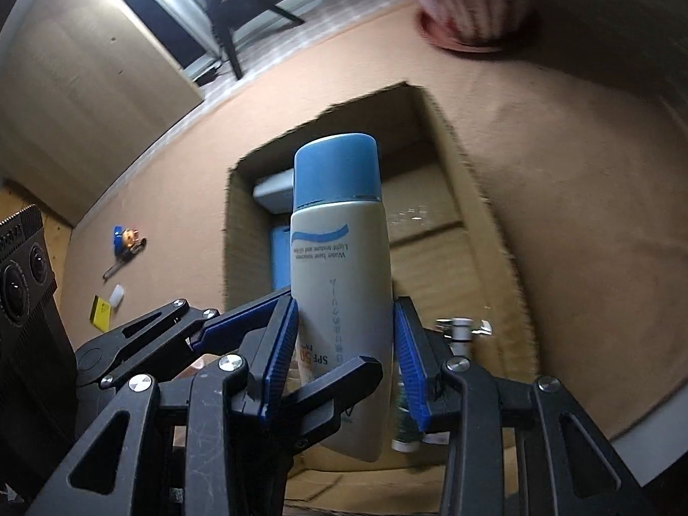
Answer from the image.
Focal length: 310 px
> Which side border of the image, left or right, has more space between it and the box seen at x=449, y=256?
Left
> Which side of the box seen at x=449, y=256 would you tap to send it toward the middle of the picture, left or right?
Right
